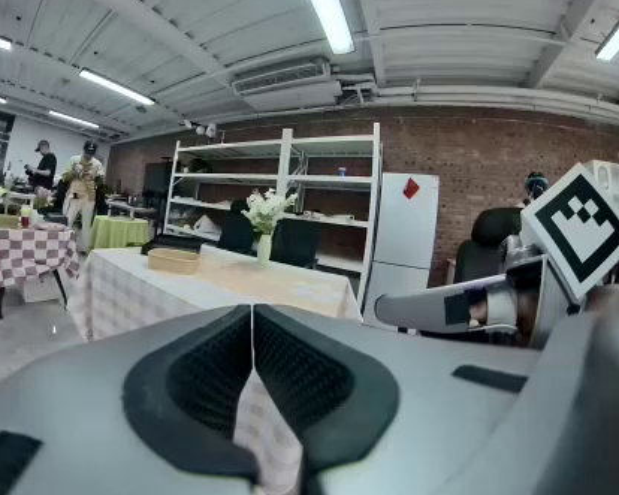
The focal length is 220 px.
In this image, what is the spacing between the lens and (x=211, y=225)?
2879 mm

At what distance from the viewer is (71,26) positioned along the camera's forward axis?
0.800 m

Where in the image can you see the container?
[171, 256]

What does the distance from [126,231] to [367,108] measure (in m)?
3.200

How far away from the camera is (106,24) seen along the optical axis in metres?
1.015

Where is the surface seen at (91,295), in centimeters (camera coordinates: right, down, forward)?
(-71.9, 21.1, 56.0)

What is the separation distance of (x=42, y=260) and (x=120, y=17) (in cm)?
255.5

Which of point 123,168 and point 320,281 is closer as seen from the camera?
point 320,281

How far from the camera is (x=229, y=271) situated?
0.758 m

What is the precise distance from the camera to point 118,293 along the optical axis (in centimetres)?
52.3

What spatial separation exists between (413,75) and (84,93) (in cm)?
551.6

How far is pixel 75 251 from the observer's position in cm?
110.6

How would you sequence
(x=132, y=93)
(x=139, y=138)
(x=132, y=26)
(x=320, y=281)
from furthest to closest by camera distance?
1. (x=139, y=138)
2. (x=132, y=93)
3. (x=132, y=26)
4. (x=320, y=281)

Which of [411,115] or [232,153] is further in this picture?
[232,153]

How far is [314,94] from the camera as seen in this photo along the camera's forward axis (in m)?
2.423

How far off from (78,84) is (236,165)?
10.973 ft

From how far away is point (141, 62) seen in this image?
180.5 centimetres

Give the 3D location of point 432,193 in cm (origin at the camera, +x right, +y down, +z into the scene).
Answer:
(113.5, -44.0, 199.0)
